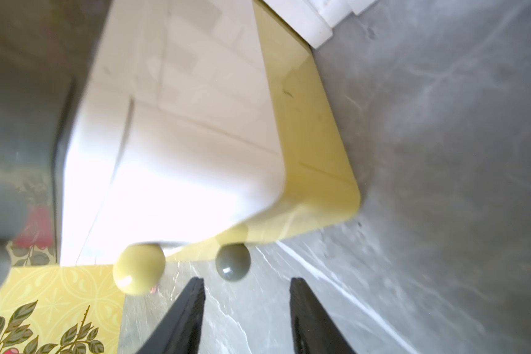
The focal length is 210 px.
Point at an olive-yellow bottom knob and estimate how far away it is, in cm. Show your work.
Position in the image: (139, 267)
Edge pixels: (139, 244), (139, 294)
Apparent size = 294 - 244 = 50 px
True size ~ 2.8 cm
Distance = focal length * true size / apparent size = 210 * 2.8 / 50 = 11.8 cm
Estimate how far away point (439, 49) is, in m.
0.116
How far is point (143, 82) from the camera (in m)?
0.061
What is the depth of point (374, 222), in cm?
12.7
